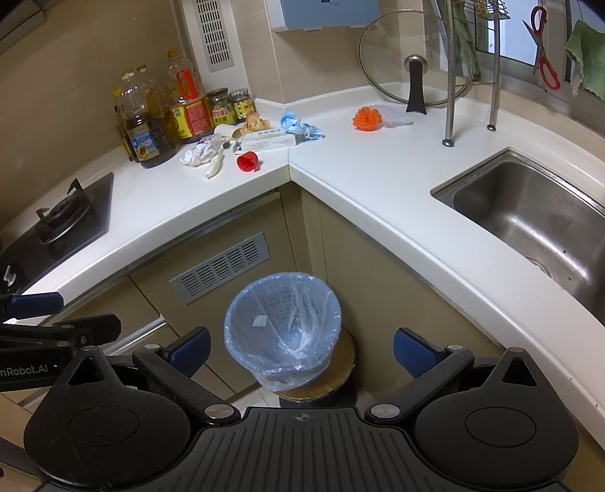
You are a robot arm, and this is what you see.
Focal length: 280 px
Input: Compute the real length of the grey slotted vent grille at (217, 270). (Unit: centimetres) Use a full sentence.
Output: Along its longest axis, the grey slotted vent grille at (217, 270) measures 22.8 cm.
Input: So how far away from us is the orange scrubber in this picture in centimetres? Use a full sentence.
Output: The image puts the orange scrubber at a depth of 57.8 cm.
